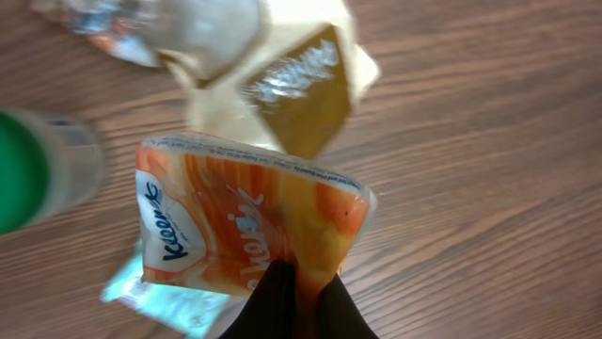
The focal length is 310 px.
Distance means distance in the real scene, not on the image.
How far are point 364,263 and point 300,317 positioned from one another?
0.606ft

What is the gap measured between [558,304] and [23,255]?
1.486 ft

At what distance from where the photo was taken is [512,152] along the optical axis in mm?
258

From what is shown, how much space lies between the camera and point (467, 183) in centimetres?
25.6

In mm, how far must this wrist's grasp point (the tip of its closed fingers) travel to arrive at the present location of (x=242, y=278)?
24

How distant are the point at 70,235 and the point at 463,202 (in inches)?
12.21

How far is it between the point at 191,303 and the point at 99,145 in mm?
129

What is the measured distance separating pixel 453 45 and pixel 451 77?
24 millimetres

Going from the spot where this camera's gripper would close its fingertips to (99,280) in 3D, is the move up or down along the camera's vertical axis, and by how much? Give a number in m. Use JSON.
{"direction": "down", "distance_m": 0.049}

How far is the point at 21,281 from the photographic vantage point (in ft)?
0.73

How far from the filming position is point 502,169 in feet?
0.85

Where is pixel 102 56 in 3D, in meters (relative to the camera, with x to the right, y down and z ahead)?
(-0.138, -0.079, 0.210)

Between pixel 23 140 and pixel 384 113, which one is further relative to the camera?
pixel 384 113

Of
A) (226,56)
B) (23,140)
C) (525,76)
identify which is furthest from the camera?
(525,76)

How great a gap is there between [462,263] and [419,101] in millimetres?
146

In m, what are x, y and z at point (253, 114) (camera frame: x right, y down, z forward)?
(-0.028, -0.032, 0.174)

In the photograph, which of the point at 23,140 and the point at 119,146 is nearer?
the point at 23,140

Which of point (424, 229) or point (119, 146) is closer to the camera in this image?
point (119, 146)

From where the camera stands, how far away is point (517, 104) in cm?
25.2

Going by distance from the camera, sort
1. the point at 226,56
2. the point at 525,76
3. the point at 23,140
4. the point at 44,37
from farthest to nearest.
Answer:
the point at 525,76 > the point at 44,37 > the point at 226,56 > the point at 23,140

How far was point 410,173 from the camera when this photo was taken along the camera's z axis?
24.9 cm

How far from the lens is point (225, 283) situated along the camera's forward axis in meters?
0.11

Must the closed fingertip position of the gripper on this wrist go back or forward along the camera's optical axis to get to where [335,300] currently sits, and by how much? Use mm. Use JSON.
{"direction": "back", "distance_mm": 26}

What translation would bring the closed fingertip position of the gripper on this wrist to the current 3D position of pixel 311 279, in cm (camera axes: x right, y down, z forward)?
(0.3, -0.5, -1.5)

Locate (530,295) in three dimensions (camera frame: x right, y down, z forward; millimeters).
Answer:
(210, 115, 279)

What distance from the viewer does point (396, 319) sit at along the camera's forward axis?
26.5cm

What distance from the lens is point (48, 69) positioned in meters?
0.21
